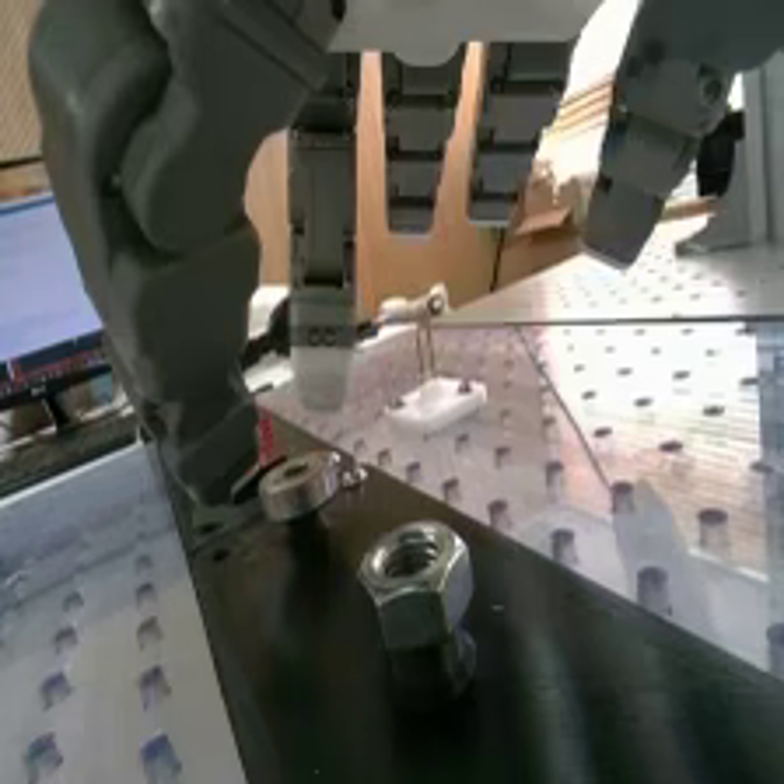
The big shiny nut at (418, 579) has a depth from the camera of 0.079 m.
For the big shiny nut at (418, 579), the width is 0.017 m.
